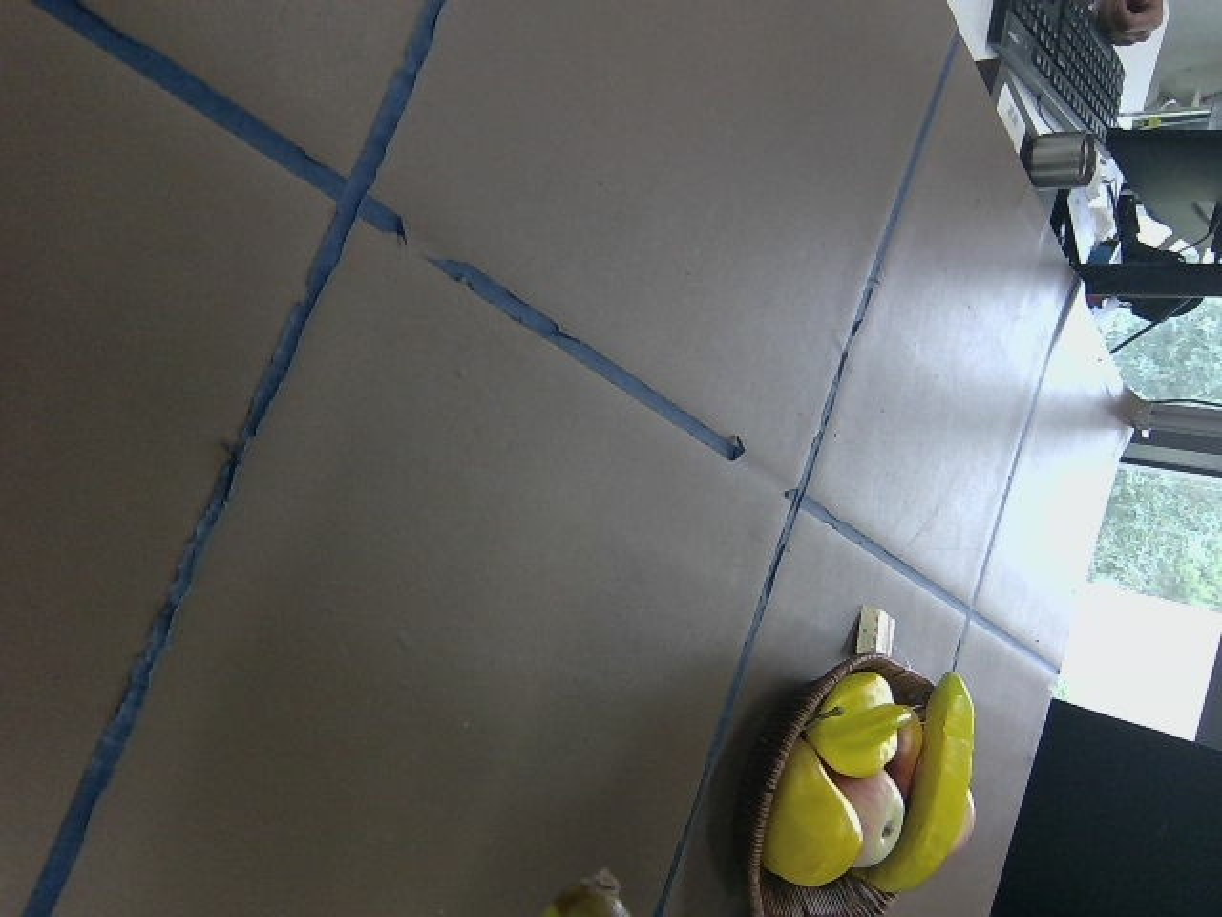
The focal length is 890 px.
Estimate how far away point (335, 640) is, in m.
0.38
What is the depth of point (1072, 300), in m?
1.01
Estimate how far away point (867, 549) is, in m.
0.73
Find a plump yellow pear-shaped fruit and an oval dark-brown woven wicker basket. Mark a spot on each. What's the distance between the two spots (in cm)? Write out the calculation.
Plump yellow pear-shaped fruit: pixel (812, 839), depth ≈ 59.2 cm
Oval dark-brown woven wicker basket: pixel (808, 698), depth ≈ 62.1 cm
Difference in the image plane ≈ 8.7 cm
Depth difference = 62.1 − 59.2 = 2.9 cm
Distance = √(difference in the image plane² + depth difference²) = √(8.7² + 2.9²) = 9.2 cm
